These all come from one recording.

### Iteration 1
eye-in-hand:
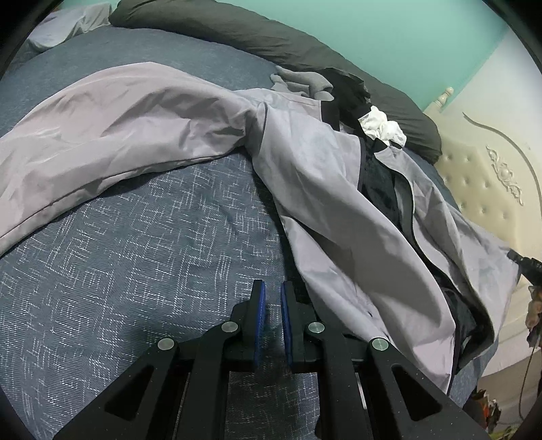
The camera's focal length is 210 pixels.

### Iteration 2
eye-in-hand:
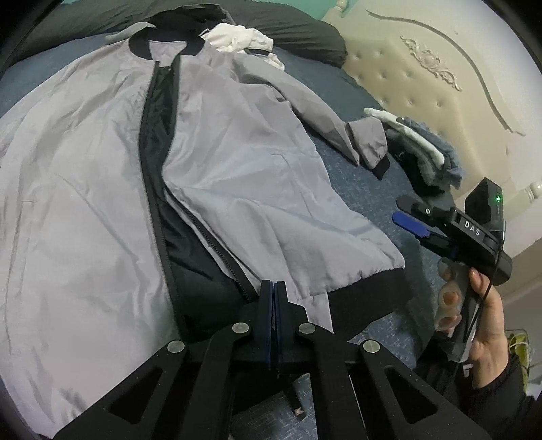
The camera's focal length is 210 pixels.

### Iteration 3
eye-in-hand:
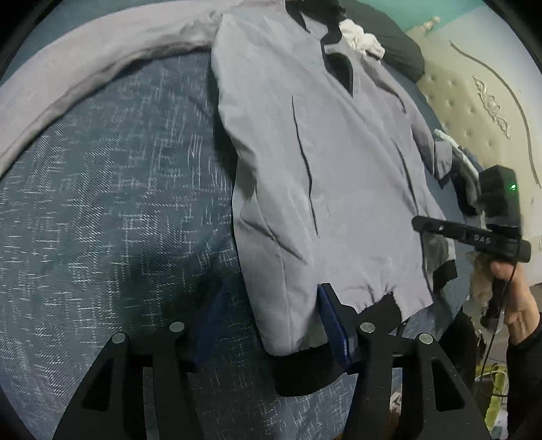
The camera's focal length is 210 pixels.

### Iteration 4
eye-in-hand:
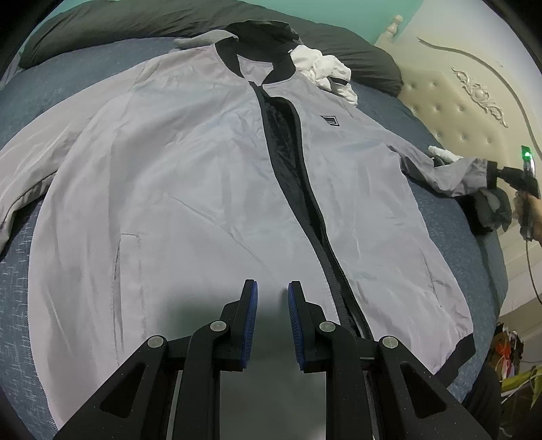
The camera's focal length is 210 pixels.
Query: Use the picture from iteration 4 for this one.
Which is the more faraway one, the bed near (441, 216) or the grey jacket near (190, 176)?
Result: the bed
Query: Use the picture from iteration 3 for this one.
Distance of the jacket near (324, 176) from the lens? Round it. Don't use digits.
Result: seventeen centimetres
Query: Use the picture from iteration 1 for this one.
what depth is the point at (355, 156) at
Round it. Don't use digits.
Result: twenty-seven centimetres
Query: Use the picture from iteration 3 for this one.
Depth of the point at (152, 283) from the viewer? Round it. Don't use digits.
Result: ten centimetres
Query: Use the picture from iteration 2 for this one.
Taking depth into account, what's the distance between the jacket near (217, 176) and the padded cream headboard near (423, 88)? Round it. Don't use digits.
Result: one hundred four centimetres
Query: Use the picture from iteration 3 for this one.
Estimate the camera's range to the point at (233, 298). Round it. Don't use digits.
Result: twelve centimetres
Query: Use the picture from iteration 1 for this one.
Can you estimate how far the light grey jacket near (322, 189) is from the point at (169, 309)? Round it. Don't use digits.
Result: fourteen centimetres
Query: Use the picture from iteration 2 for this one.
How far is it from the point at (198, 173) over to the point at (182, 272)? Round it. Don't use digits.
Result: eleven centimetres
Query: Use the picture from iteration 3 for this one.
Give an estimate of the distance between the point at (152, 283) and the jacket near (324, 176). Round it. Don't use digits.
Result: fifteen centimetres
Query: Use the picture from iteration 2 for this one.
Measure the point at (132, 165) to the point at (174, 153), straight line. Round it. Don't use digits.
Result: five centimetres
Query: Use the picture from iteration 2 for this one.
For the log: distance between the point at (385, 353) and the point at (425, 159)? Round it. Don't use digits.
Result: fifty-eight centimetres
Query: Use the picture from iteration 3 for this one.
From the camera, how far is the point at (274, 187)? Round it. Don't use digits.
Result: twelve centimetres
